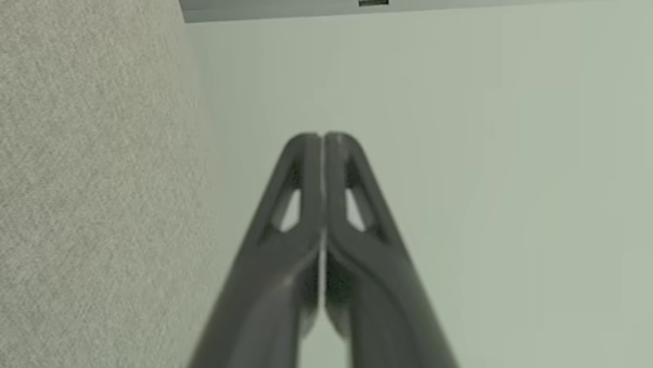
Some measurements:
[request] camera to the spot at 79,0 distance pls
[A] 10.3 inches
[B] 4.8 inches
[C] 22.5 inches
[reply] A
[request] camera to the spot at 403,180 distance pls
[A] 109.1 inches
[B] 59.8 inches
[C] 199.1 inches
[D] 32.8 inches
[reply] D
[request] camera to the spot at 618,113 distance pls
[A] 61.5 inches
[B] 130.5 inches
[C] 277.1 inches
[D] 29.0 inches
[reply] D
[request] camera to the spot at 600,171 distance pls
[A] 8.0 inches
[B] 4.0 inches
[C] 31.2 inches
[D] 15.8 inches
[reply] C
[request] camera to the spot at 151,294 distance pls
[A] 3.9 inches
[B] 24.1 inches
[C] 13.1 inches
[D] 7.1 inches
[reply] C
[request] camera to the spot at 558,273 distance pls
[A] 23.3 inches
[B] 36.0 inches
[reply] B
[request] Camera distance of the spot at 10,69?
[A] 4.4 inches
[B] 8.5 inches
[reply] B
[request] What's the spatial distance between the spot at 10,69 and the spot at 558,273?
[A] 72.5 inches
[B] 341.6 inches
[C] 157.3 inches
[D] 33.4 inches
[reply] D
